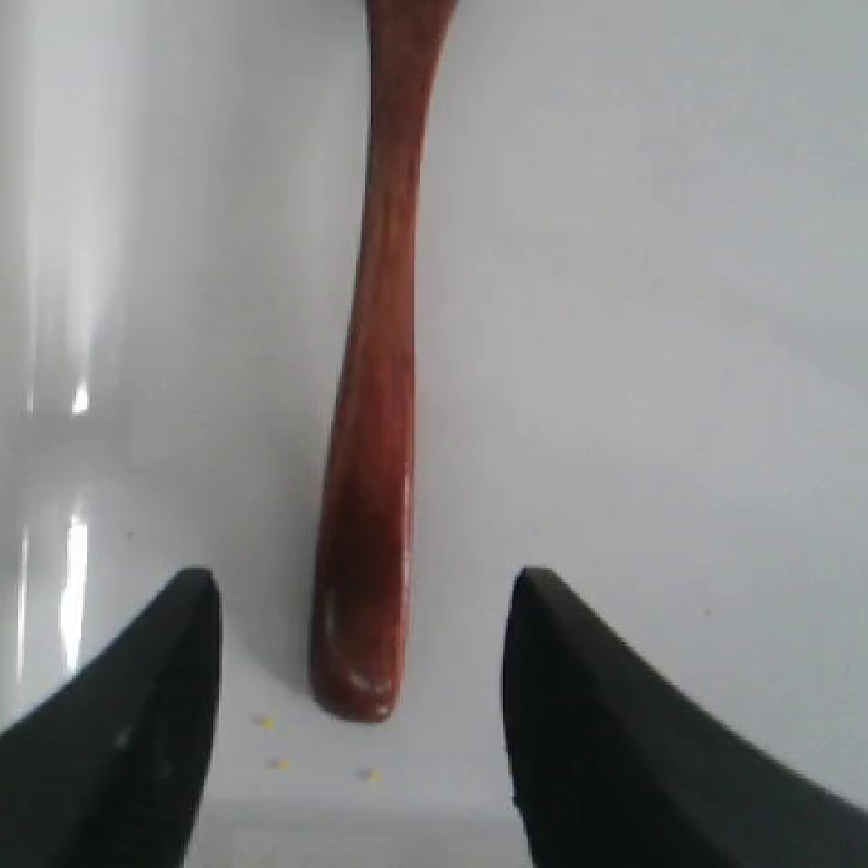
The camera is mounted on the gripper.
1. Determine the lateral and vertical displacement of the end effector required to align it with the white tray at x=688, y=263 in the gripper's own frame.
right by 0.053m, then up by 0.041m
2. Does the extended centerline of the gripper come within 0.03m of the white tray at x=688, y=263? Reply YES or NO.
NO
